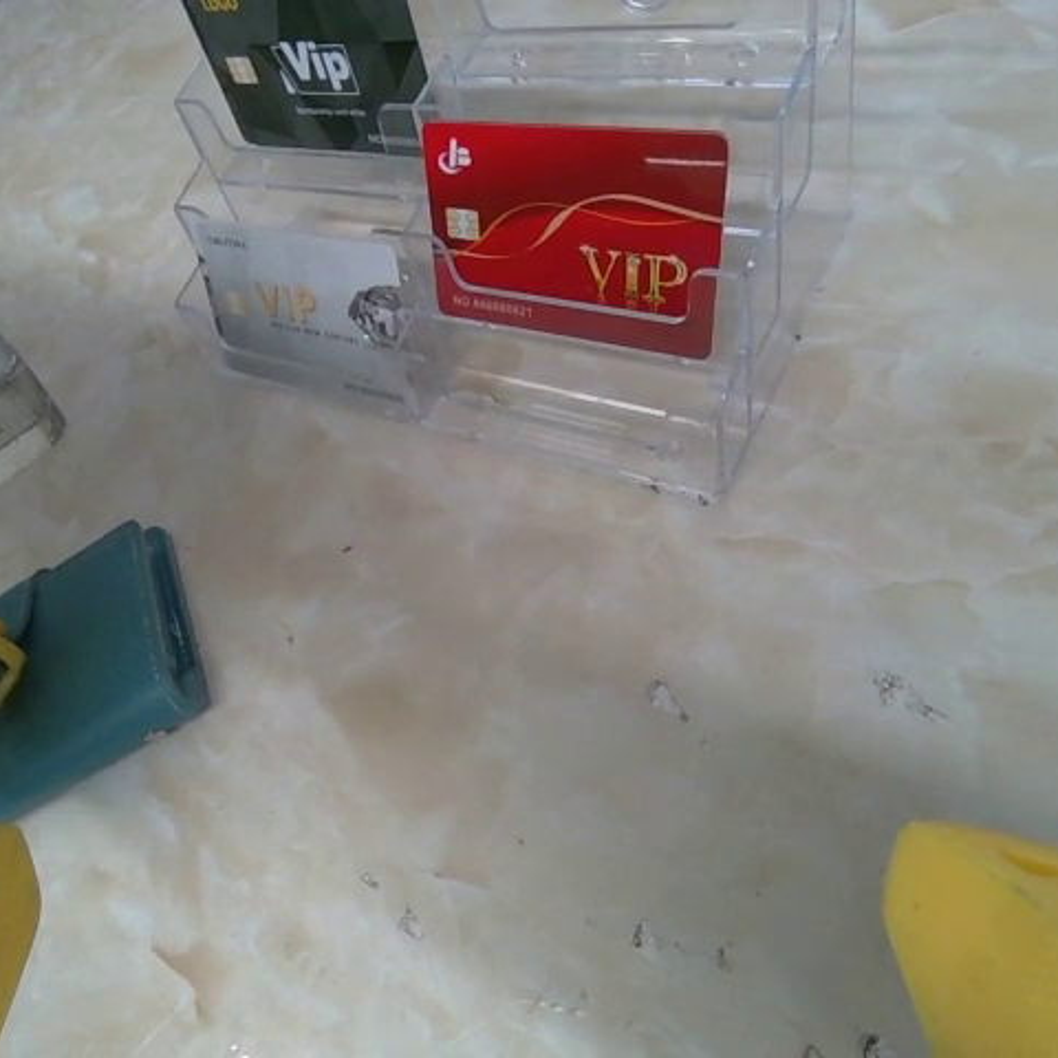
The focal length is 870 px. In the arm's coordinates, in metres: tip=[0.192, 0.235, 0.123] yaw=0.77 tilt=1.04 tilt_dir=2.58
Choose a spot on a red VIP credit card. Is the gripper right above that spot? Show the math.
Red VIP credit card: at (556, 219)
Going straight down, the gripper lands at: (653, 958)
Offset right in the image ≈ 0.004 m
Offset up in the image ≈ 0.168 m
Image right, in the arm's axes = (cos(yaw), sin(yaw)) = (cos(0.77), sin(0.77)) = (0.718, 0.696)
Image up, in the arm's axes = (-sin(yaw), cos(yaw)) = (-0.696, 0.718)
Move = offset right × image right + offset up × image up = 0.004 × (0.718, 0.696) + 0.168 × (-0.696, 0.718) = (-0.114, 0.123) m
New position = tip + move = (0.192, 0.235) + (-0.114, 0.123) = (0.078, 0.358) m
Length of the move = √((-0.114)² + 0.123²) = 0.168 m
Lined up (within 0.02 m)? 0.168 ≥ 0.02, so no
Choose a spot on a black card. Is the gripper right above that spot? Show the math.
Black card: at (311, 71)
Going straight down, the gripper lands at: (653, 958)
Offset right in the image ≈ -0.062 m
Offset up in the image ≈ 0.242 m
Image right, in the arm's axes = (cos(yaw), sin(yaw)) = (cos(0.77), sin(0.77)) = (0.718, 0.696)
Image up, in the arm's axes = (-sin(yaw), cos(yaw)) = (-0.696, 0.718)
Move = offset right × image right + offset up × image up = -0.062 × (0.718, 0.696) + 0.242 × (-0.696, 0.718) = (-0.213, 0.131) m
New position = tip + move = (0.192, 0.235) + (-0.213, 0.131) = (-0.021, 0.366) m
Length of the move = √((-0.213)² + 0.131²) = 0.250 m
Lined up (within 0.02 m)? 0.250 ≥ 0.02, so no
